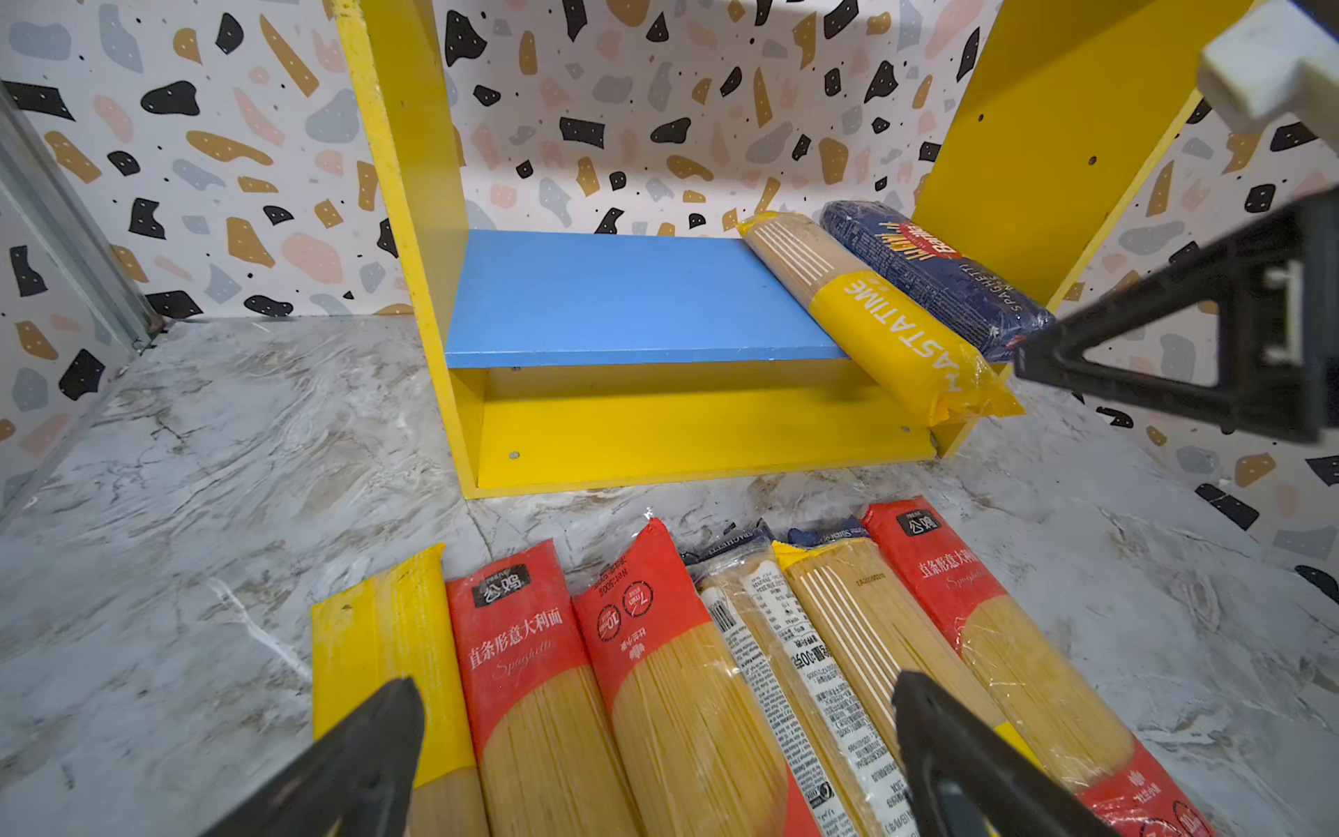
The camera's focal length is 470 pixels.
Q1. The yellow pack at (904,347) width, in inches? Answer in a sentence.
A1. The width across the yellow pack at (904,347) works out to 2.6 inches.

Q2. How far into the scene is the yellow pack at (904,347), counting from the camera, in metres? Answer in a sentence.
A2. The yellow pack at (904,347) appears at a camera distance of 0.336 metres.

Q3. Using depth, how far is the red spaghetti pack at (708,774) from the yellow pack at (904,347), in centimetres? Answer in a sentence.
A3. The segment joining the red spaghetti pack at (708,774) and the yellow pack at (904,347) has a length of 28.4 centimetres.

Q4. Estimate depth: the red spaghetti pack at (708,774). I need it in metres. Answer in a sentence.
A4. The red spaghetti pack at (708,774) sits 0.232 metres from the camera.

